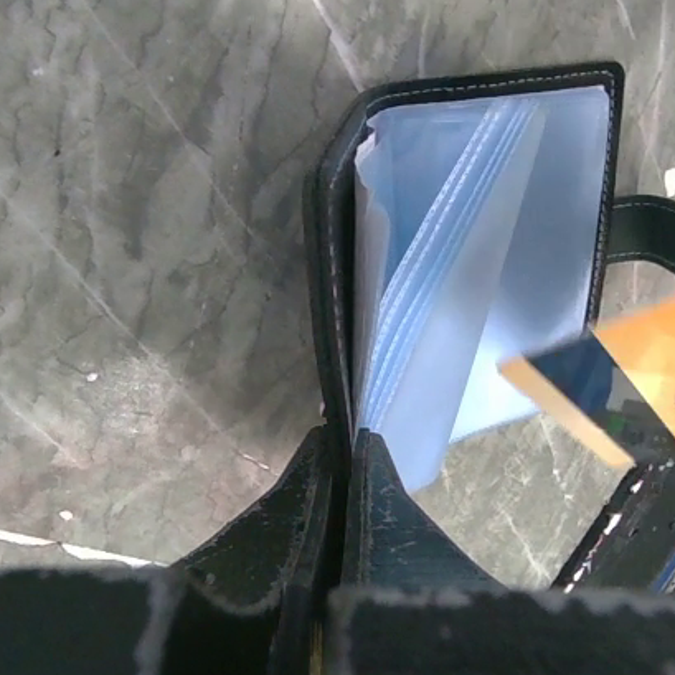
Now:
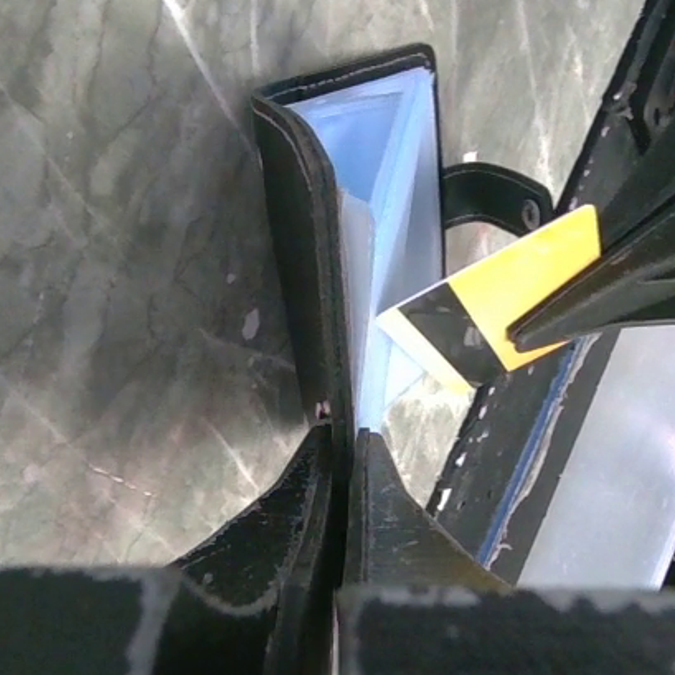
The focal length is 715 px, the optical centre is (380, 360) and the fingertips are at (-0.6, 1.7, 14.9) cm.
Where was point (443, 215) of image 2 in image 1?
[601, 248]
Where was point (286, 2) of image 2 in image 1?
[459, 27]
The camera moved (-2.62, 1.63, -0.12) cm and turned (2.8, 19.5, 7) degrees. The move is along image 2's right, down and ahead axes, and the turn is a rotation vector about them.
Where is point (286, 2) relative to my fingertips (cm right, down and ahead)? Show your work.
In image 1: (459, 27)
Lens distortion: small
Without the rotation = (459, 27) rotated by (-2.8, -19.5, -7) degrees = (174, 67)
Parallax in x = 174 − 286 = -112 px
Pixels from centre = 174 − 380 = -206 px
Depth = (focal length × move right − pixels from centre × move ahead) ÷ parallax = (715 × (-2.62) − (-206) × (-0.12)) ÷ (-112) = (-1873.3 − 24.72) ÷ (-112) = -1898.02 ÷ (-112) = 16.9 cm
Right of the camera = (x − centre x) × depth ÷ focal length = (286 − 380) × 16.9 ÷ 715 = -2.2 cm
Down from the camera = (y − centre y) × depth ÷ focal length = (2 − 360) × 16.9 ÷ 715 = -8.5 cm
Offset = (right, down, depth) − fingertips = (-2.2, -8.5, 16.9) − (-0.6, 1.7, 14.9) = (-1.6, -10.2, 2.0) cm
Between the fingers? no
